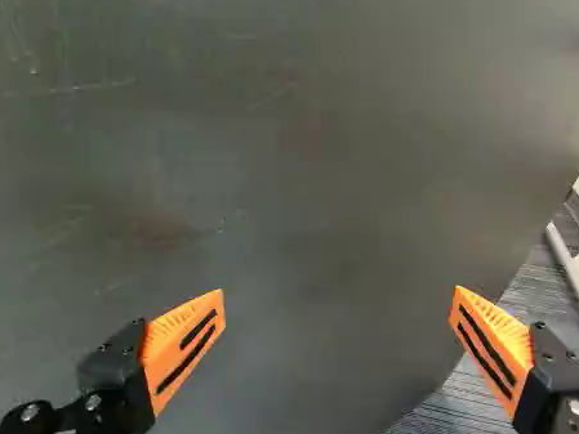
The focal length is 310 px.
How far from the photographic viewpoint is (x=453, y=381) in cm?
94.7

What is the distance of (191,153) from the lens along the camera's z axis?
0.169 m

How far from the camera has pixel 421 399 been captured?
896mm

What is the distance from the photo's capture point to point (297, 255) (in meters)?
0.250

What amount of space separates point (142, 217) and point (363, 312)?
0.907 feet

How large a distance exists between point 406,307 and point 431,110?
0.959ft

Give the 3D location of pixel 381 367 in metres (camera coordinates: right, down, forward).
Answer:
(0.161, 0.265, 0.515)

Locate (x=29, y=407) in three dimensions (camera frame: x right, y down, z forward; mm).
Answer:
(-90, 66, 114)

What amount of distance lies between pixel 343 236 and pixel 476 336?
0.448ft

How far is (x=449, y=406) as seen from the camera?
2.931 feet

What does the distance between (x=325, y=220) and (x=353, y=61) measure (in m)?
0.114

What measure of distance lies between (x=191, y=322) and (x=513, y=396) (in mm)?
147

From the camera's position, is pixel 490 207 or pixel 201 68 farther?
pixel 490 207

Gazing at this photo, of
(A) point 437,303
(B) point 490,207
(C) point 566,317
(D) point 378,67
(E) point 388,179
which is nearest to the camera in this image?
(D) point 378,67

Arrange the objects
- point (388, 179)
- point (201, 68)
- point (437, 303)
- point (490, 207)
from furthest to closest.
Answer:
point (437, 303)
point (490, 207)
point (388, 179)
point (201, 68)

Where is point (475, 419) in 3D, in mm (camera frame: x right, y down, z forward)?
(573, 628, 858)

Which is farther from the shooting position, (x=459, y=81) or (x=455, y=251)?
(x=455, y=251)

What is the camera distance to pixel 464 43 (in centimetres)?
19.7

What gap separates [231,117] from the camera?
0.166 meters

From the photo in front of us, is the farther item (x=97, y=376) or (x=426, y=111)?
(x=426, y=111)

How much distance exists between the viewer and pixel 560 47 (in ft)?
0.788

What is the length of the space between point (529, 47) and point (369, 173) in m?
0.166

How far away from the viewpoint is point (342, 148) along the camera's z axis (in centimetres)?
20.7
